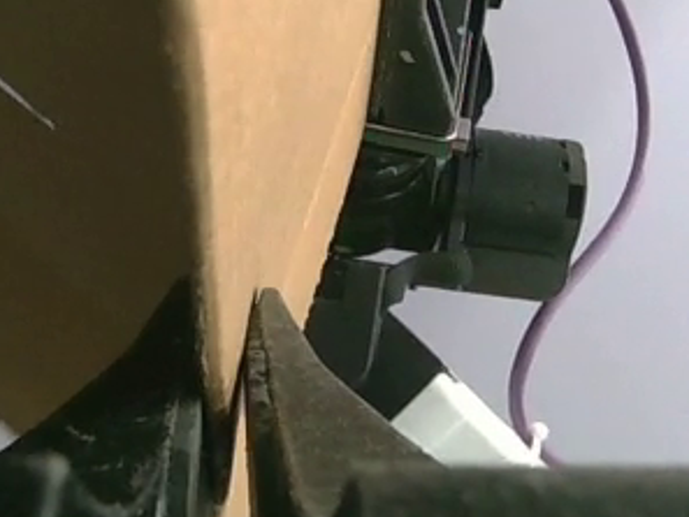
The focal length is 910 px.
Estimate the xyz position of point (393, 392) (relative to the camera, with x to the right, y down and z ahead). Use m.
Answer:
(0.019, 0.053, 0.375)

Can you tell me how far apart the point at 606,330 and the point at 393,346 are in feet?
0.975

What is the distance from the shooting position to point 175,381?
0.317 ft

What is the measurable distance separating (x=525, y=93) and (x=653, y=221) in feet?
0.384

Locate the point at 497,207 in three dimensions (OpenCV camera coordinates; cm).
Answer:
(6.1, -2.1, 37.8)

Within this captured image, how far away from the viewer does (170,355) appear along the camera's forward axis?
10.4 cm

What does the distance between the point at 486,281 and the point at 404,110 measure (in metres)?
0.130

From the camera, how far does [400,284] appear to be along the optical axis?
375 millimetres

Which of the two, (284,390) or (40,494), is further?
(284,390)

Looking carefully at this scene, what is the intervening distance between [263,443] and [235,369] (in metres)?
0.029

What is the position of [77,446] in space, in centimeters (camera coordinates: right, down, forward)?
(-2.3, 1.6, 7.8)

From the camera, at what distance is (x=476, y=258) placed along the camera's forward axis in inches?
15.30

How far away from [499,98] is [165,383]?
521 mm

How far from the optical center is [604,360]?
0.634m

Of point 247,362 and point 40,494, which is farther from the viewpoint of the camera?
point 247,362

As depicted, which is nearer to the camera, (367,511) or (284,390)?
(367,511)

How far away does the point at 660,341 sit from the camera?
63.2 cm

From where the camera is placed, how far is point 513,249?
1.267 ft

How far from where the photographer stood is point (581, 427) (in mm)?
645

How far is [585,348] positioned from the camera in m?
0.631

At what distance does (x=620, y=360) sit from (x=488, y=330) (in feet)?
0.301
